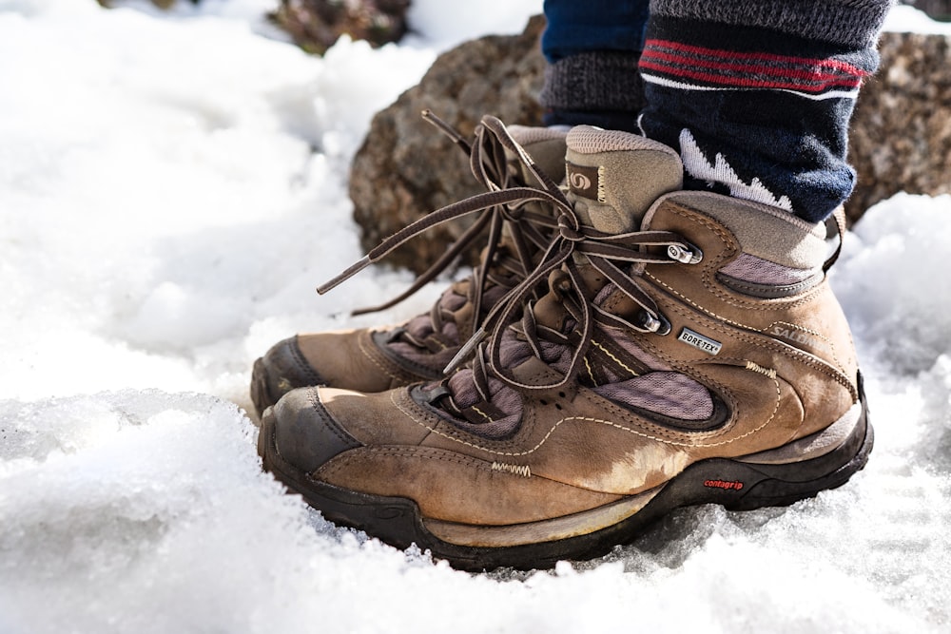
In this image, the depth of the tangled shoelace located at 551,267 is roughly 48.7 cm.
The brown hiking boot located at 605,384 lies at roughly 48.2 cm from the camera.
A straight line from the striped sock located at 755,105 to the tangled shoelace located at 551,267 would be 11.6 cm long.
The range from the camera to the striped sock located at 755,105 is 44.7 cm.
The distance between the lens and the boot leather upper located at 590,428 is 47.1 cm.
Judging by eye, the boot outsole located at 591,545 is 47.3 cm from the camera.
In camera coordinates, the point at 921,527 has a depth of 47.2 cm.
Judging by eye, the point at 262,519 is 42.8 cm from the camera.
